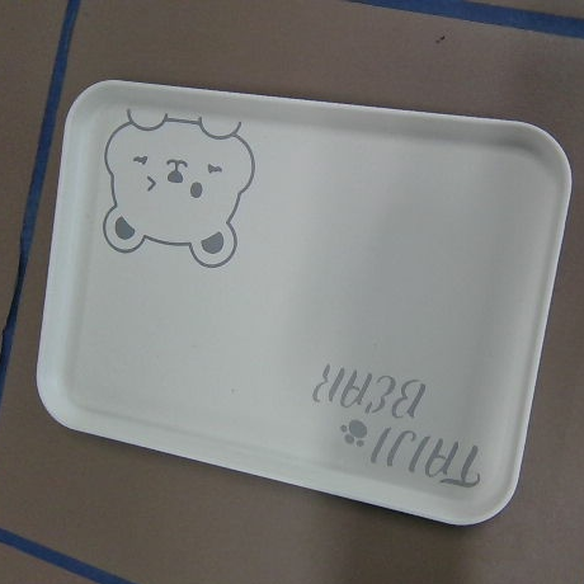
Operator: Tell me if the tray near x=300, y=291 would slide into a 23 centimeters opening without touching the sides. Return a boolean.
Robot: false
